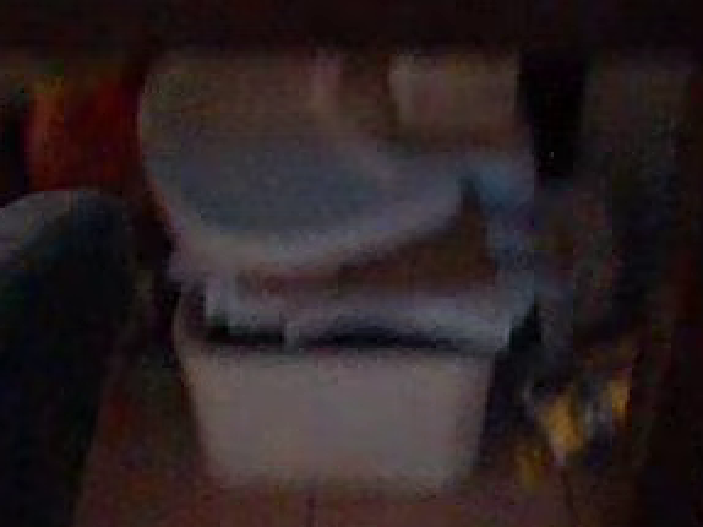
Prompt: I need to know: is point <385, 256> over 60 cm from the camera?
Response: yes

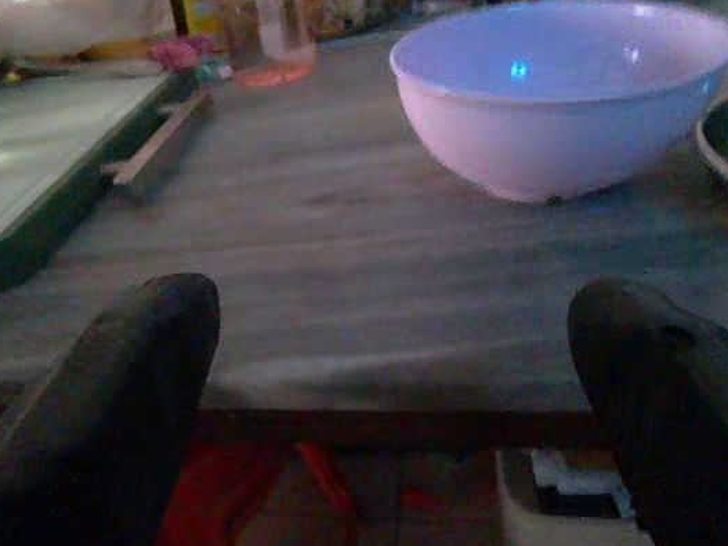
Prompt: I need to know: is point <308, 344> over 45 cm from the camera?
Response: no

